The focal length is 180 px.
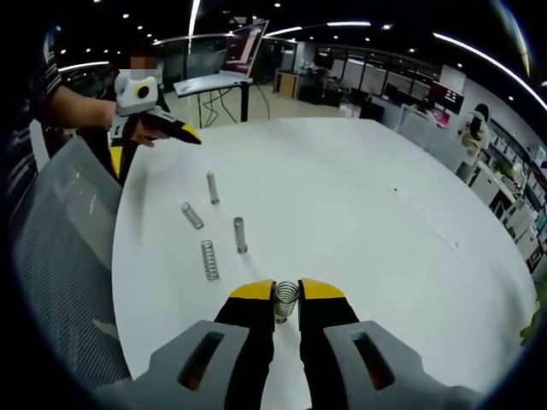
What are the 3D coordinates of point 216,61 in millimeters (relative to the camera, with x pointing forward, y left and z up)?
(3694, 1778, 3901)

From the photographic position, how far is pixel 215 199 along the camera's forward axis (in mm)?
284

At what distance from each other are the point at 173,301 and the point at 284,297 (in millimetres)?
147

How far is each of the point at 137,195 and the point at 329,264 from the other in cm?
36.9

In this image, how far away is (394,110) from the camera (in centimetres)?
325.8

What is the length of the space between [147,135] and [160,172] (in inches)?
3.99

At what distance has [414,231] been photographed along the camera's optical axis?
0.938 ft

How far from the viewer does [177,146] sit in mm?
434

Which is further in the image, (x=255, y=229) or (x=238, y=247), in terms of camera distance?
(x=255, y=229)

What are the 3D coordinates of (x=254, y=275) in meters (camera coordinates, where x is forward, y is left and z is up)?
(0.205, 0.032, -0.089)

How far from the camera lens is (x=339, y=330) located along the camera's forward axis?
52 mm

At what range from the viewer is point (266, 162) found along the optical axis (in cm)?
39.9

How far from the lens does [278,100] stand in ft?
13.687

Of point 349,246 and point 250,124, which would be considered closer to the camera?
point 349,246

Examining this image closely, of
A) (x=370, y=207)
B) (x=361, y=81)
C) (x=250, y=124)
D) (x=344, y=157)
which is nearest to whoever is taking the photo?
(x=370, y=207)

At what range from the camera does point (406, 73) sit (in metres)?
2.943

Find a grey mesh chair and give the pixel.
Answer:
(60, 257)

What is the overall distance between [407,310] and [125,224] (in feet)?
1.507
